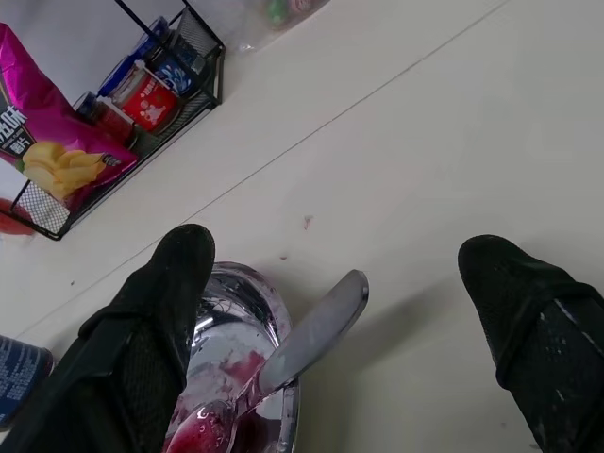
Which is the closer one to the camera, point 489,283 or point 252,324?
point 489,283

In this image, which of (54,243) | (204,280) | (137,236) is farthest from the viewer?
(54,243)

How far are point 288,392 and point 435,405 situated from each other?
0.146 feet

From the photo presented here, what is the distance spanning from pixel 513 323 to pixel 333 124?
7.32 inches

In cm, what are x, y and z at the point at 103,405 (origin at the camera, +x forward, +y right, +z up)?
(5.6, -3.0, -2.7)

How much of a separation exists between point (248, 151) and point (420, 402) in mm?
227

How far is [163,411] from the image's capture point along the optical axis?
0.07 metres

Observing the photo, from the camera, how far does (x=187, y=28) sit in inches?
18.28

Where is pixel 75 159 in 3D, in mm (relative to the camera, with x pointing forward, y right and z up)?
(440, -264, 81)

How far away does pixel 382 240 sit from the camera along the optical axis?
6.16 inches

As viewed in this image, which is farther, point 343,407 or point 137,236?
point 137,236

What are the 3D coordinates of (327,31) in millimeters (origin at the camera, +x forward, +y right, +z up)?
(337, 29, 178)

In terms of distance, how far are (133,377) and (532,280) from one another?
0.246 feet

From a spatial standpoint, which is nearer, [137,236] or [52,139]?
[137,236]

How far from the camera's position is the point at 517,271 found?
77 mm

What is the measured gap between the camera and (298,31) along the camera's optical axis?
384mm

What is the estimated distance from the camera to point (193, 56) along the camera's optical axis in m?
0.45

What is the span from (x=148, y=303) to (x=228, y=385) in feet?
0.36

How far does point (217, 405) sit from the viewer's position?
14.7cm

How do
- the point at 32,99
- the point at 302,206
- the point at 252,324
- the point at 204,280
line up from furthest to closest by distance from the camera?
the point at 32,99
the point at 302,206
the point at 252,324
the point at 204,280

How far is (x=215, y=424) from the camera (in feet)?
0.47

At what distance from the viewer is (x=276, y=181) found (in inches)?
9.44

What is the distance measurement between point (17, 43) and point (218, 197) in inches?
12.72
